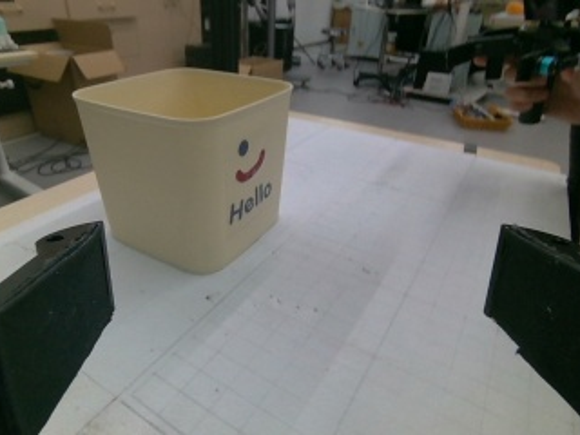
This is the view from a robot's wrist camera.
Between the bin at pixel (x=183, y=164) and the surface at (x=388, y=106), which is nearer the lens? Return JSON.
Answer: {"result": "bin at pixel (x=183, y=164)"}
